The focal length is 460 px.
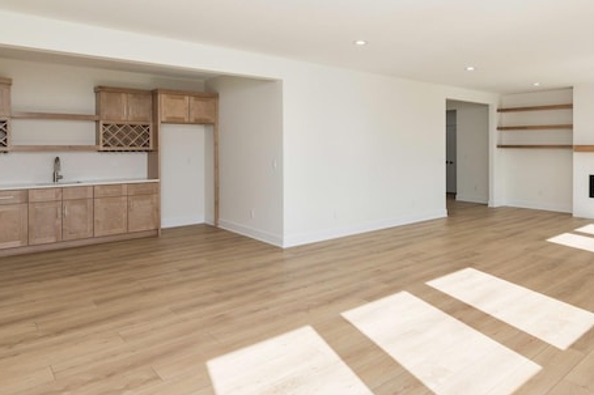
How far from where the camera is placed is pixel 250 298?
4227 mm

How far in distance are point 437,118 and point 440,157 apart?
728 mm

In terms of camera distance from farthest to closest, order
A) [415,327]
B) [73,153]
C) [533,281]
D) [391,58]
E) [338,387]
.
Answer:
[73,153] > [391,58] > [533,281] > [415,327] > [338,387]

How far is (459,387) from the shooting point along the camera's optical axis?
2505 millimetres

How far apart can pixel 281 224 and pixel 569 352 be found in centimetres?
417

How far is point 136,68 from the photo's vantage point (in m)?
7.41

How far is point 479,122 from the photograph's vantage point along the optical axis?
1059cm

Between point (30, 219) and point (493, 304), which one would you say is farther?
point (30, 219)

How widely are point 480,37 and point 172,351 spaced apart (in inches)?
172

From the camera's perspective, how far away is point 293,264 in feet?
17.9

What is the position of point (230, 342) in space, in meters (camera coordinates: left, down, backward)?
(0.46, 1.03, -3.28)

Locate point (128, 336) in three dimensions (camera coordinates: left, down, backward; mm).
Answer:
(1223, 1029, -3451)

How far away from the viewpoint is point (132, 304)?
4.18 metres

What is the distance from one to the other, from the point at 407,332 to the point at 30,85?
6263mm

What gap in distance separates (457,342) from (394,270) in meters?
1.98

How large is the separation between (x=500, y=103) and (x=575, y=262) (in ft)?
18.9

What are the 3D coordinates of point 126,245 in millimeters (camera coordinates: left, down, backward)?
(2410, 695, -6786)

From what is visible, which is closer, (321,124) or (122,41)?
(122,41)

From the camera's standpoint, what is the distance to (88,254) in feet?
20.4

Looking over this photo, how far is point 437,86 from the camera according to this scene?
8.43 m

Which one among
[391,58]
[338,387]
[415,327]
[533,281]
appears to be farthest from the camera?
[391,58]

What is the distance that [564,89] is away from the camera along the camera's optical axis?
8982mm

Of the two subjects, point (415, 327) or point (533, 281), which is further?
point (533, 281)
